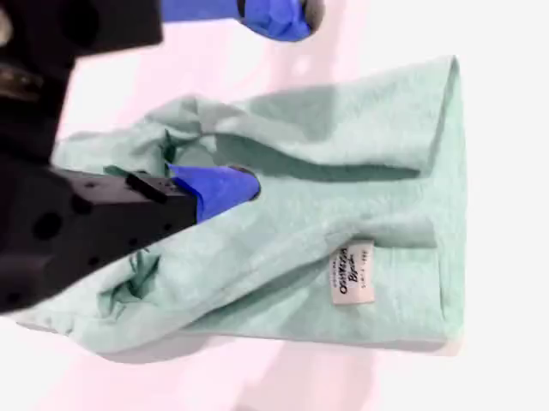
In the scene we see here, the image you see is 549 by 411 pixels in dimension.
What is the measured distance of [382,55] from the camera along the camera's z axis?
0.196m

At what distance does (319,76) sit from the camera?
21.6 centimetres

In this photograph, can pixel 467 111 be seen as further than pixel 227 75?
No

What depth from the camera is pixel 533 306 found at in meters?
0.126

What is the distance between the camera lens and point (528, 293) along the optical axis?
12.8cm

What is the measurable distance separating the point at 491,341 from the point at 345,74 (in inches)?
6.09

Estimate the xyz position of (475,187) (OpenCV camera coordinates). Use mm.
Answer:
(72, -4, 147)

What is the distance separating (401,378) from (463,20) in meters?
0.173

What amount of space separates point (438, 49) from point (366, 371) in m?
0.161

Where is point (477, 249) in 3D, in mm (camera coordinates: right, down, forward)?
(69, 21, 141)

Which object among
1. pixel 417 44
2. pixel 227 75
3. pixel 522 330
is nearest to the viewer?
pixel 522 330

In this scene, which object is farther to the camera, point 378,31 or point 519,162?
point 378,31

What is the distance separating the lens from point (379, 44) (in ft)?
0.651

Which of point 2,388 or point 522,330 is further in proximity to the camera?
point 2,388

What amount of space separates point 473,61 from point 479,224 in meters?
0.081

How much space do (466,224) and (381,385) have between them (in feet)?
0.249

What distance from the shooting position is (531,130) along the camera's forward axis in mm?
143

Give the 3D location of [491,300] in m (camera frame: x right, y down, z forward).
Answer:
(0.069, 0.040, 0.133)

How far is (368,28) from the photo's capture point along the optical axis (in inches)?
8.13

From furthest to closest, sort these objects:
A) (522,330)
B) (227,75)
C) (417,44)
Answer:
(227,75) > (417,44) > (522,330)

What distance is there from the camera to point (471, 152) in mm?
153

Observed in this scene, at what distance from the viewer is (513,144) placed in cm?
14.4
